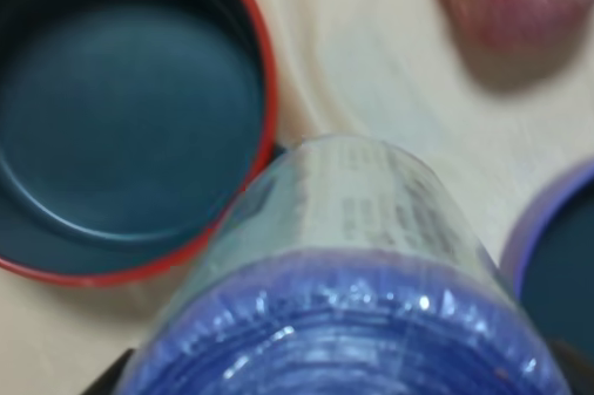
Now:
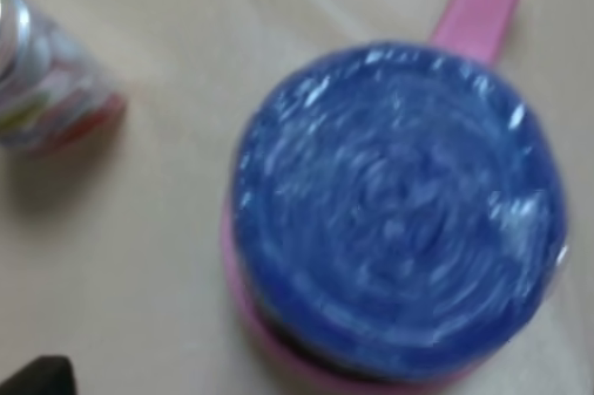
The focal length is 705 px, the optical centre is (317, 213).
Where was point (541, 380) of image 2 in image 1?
out of view
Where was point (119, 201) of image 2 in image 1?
out of view
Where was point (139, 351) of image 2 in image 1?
out of view
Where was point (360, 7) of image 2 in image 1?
out of view
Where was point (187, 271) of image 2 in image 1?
out of view
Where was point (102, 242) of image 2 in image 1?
out of view
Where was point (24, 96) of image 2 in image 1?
out of view
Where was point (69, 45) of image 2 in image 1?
out of view
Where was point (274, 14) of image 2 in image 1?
out of view
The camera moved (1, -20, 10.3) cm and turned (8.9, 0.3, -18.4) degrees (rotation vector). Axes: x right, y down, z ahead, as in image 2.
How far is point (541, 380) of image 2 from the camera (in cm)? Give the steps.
In image 1: out of view, so can't triangulate
Depth ~ 23.8 cm
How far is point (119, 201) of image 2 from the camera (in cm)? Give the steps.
In image 1: out of view, so can't triangulate
Depth ~ 23.5 cm
